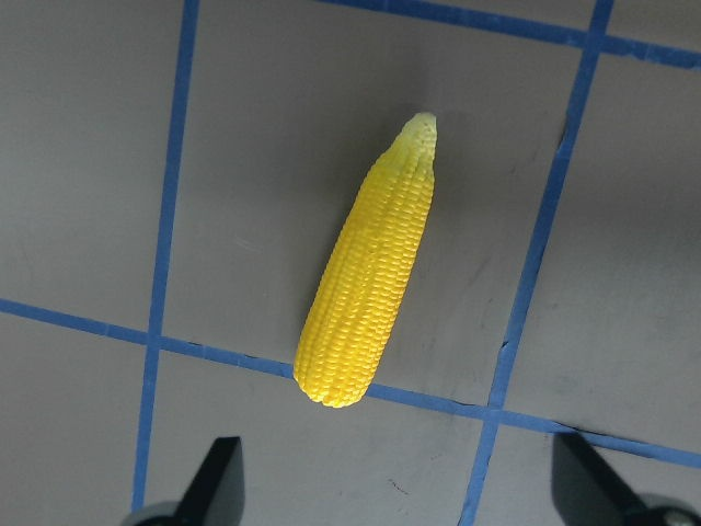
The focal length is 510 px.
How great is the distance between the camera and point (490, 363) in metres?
0.332

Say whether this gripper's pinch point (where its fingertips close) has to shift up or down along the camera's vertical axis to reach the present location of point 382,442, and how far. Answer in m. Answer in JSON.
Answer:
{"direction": "down", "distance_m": 0.066}

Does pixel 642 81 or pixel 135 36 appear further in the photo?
pixel 135 36

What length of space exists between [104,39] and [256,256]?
164mm

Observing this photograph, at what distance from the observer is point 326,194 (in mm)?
321

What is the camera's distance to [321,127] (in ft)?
1.027

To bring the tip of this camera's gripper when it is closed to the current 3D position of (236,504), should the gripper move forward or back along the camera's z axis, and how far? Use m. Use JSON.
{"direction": "back", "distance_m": 0.023}

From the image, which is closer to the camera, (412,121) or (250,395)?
(412,121)

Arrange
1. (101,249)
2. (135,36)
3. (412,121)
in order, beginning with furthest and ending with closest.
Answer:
1. (101,249)
2. (135,36)
3. (412,121)

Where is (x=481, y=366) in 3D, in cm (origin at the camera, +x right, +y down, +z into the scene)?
(8.3, 6.9, 33.3)

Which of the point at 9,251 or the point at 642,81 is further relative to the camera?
the point at 9,251

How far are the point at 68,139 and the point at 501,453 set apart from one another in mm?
355

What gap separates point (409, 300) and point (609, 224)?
0.428 feet

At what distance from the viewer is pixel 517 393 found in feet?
1.096

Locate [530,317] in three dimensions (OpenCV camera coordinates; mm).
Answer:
(112, 35, 323)

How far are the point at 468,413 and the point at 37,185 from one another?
327 millimetres

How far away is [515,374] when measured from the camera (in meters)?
0.332

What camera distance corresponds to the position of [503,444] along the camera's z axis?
342 millimetres

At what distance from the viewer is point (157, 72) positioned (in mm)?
316

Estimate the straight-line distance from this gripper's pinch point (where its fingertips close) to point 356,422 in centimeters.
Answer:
19.7

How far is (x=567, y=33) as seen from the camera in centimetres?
28.8

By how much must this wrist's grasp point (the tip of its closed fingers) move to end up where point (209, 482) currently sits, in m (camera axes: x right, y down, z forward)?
(-0.046, -0.006, -0.041)

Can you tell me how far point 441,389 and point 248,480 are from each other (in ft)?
0.514

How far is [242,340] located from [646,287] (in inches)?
10.30

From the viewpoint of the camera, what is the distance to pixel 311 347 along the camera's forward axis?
0.301m

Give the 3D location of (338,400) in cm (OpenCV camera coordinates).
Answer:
(-1.0, 8.3, 30.3)

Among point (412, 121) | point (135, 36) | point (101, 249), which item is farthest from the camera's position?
point (101, 249)
